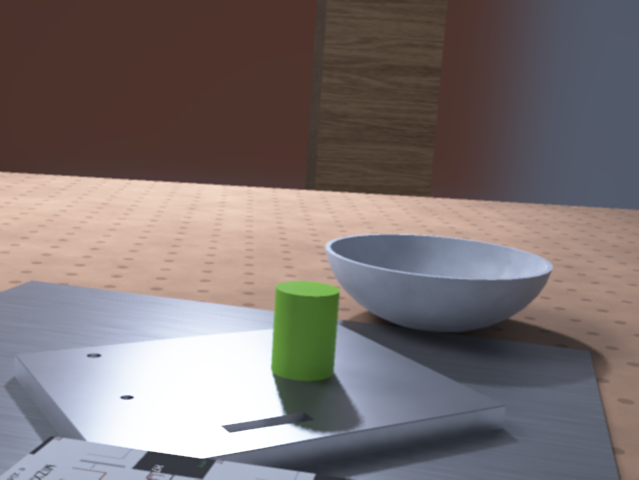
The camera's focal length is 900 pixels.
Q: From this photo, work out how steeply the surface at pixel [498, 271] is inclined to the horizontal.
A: 59 deg
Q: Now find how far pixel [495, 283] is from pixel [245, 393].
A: 17.8 cm
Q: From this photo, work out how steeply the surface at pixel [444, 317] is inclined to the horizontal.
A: 44 deg
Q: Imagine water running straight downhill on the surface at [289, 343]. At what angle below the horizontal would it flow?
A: 90 deg
